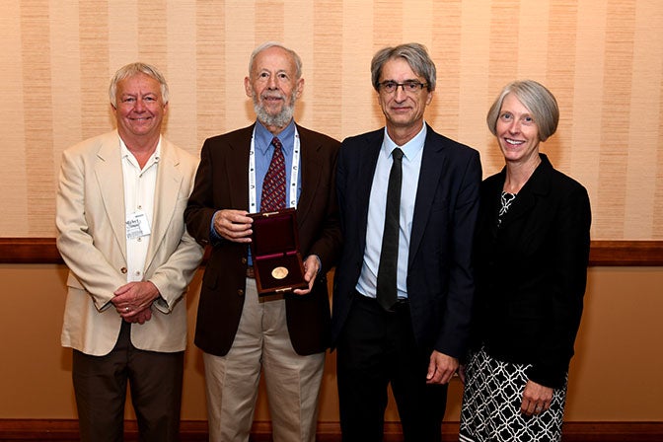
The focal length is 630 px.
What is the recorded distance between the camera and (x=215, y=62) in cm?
365

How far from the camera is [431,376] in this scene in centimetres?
250

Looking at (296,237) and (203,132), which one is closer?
(296,237)

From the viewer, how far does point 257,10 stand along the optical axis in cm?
360

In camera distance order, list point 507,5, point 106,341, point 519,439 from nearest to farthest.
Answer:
1. point 519,439
2. point 106,341
3. point 507,5

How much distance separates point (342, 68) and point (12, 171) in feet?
6.60

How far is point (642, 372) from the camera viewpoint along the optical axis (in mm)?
3828

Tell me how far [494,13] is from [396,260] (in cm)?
188

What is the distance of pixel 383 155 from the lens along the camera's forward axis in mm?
2631

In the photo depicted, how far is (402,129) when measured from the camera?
2537 mm

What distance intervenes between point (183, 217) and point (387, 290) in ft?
3.28

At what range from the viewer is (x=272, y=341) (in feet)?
8.91

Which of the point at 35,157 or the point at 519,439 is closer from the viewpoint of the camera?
the point at 519,439

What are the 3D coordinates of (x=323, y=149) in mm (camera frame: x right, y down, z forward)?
(-37, -312, 2762)

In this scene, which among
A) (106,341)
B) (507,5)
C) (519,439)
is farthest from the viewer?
(507,5)

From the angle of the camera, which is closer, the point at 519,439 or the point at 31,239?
the point at 519,439

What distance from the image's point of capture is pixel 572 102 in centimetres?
370

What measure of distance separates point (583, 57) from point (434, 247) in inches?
74.3

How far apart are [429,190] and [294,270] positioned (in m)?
0.62

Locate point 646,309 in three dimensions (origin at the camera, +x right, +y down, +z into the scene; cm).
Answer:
(188, 53, 377)

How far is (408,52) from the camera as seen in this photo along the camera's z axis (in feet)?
8.19

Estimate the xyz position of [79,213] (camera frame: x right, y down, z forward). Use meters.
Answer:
(-1.10, -0.03, 2.76)

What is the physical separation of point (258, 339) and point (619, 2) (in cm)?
278
